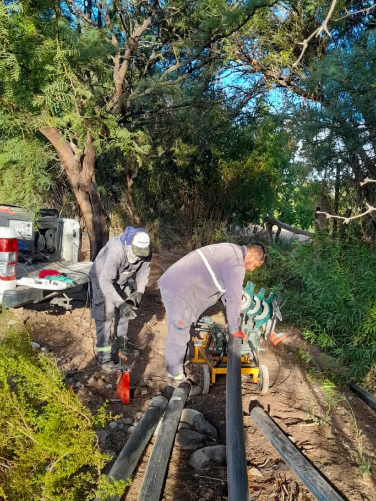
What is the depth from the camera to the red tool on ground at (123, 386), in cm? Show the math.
Opposite edges: (124, 368), (123, 404)
True size across the line of sight ≈ 33.1 cm
Size in pixels = √((124 - 123)² + (404 - 368)²) = 36 px
Focal length ≈ 400 px
Depth = focal length × true size / size in pixels = 400 × 33.1 / 36 = 367.8 cm
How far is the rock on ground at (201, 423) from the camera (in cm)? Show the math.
Opposite edges: (181, 412), (217, 432)
True size across the line of sight ≈ 33.8 cm
Size in pixels = √((217 - 181)² + (432 - 412)²) = 41 px
Depth = focal length × true size / size in pixels = 400 × 33.8 / 41 = 329.8 cm
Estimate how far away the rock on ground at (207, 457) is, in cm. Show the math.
Opposite edges: (189, 461), (226, 454)
True size across the line of sight ≈ 26.5 cm
Size in pixels = √((226 - 189)² + (461 - 454)²) = 38 px
Depth = focal length × true size / size in pixels = 400 × 26.5 / 38 = 278.9 cm
